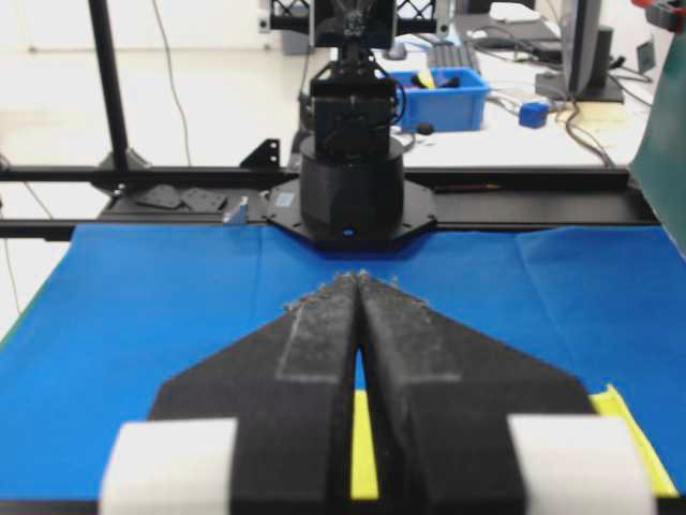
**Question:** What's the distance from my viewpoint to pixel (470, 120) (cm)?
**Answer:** That's 110.9 centimeters.

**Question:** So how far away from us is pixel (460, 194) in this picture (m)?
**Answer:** I'd say 0.848 meters.

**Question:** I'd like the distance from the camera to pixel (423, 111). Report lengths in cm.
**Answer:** Looks like 109.8 centimeters.

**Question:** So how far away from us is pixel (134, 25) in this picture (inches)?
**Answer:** It's 149.0 inches away.

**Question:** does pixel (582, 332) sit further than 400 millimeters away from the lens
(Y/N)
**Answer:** Y

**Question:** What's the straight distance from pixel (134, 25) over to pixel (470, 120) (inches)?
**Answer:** Around 125.0 inches, point to point.

